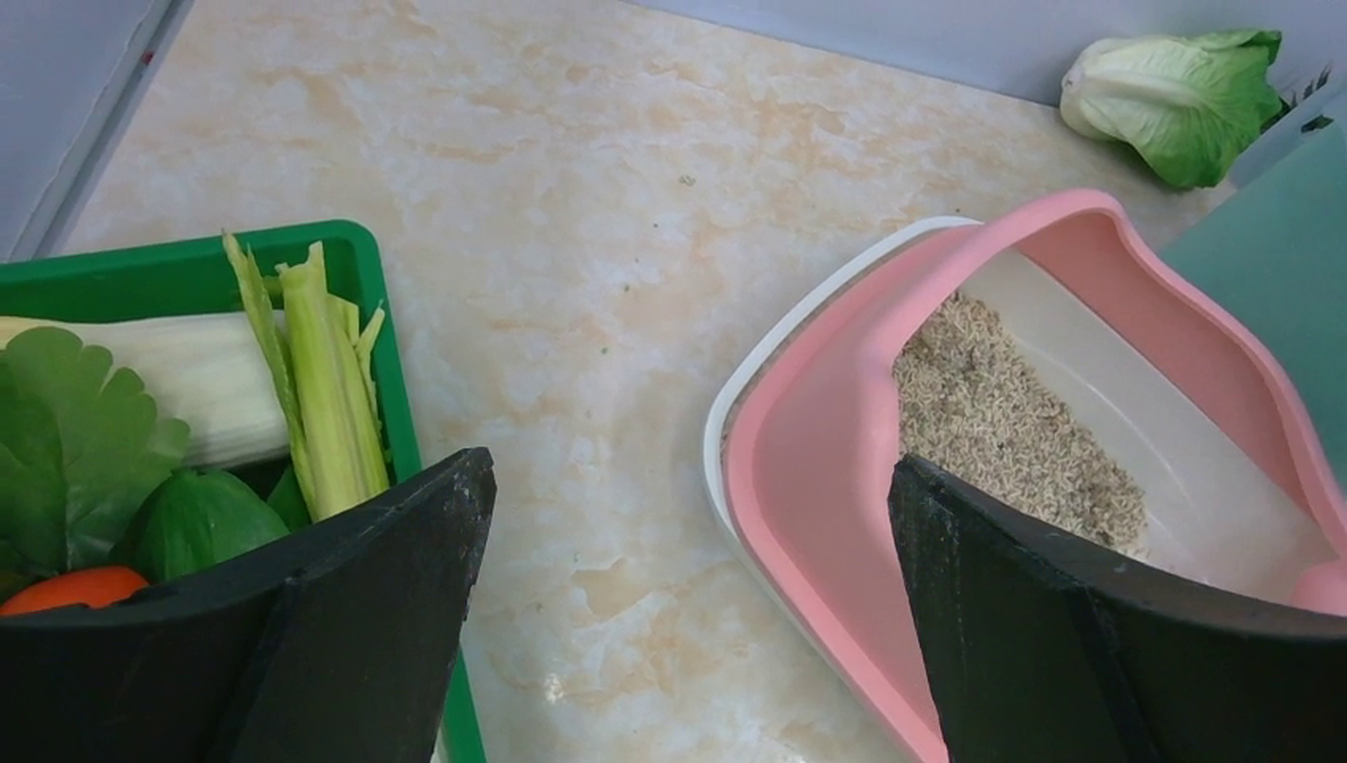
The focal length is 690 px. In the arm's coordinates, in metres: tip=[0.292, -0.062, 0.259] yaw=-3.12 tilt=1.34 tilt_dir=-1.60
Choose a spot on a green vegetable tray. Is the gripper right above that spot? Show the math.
Green vegetable tray: at (165, 278)
Going straight down, the gripper lands at: (582, 621)
Error right in the image ≈ -0.219 m
Error up in the image ≈ 0.144 m
Image right, in the arm's axes = (cos(yaw), sin(yaw)) = (cos(-3.12), sin(-3.12)) = (-1.000, -0.022)
Image up, in the arm's axes = (-sin(yaw), cos(yaw)) = (0.022, -1.000)
Move = error right · image right + error up · image up = -0.219 · (-1.000, -0.022) + 0.144 · (0.022, -1.000) = (0.222, -0.139) m
New position = tip + move = (0.292, -0.062) + (0.222, -0.139) = (0.514, -0.201) m
Length of the move = √(0.222² + (-0.139)²) = 0.262 m
Lined up (within 0.02 m)? 0.262 ≥ 0.02, so no
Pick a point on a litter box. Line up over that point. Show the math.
Litter box: at (1166, 377)
Going straight down, the gripper lands at: (582, 621)
Error right in the image ≈ 0.332 m
Error up in the image ≈ 0.138 m
Image right, in the arm's axes = (cos(yaw), sin(yaw)) = (cos(-3.12), sin(-3.12)) = (-1.000, -0.022)
Image up, in the arm's axes = (-sin(yaw), cos(yaw)) = (0.022, -1.000)
Move = error right · image right + error up · image up = 0.332 · (-1.000, -0.022) + 0.138 · (0.022, -1.000) = (-0.329, -0.145) m
New position = tip + move = (0.292, -0.062) + (-0.329, -0.145) = (-0.037, -0.207) m
Length of the move = √((-0.329)² + (-0.145)²) = 0.360 m
Lined up before moving (within 0.02 m)? 0.360 ≥ 0.02, so no
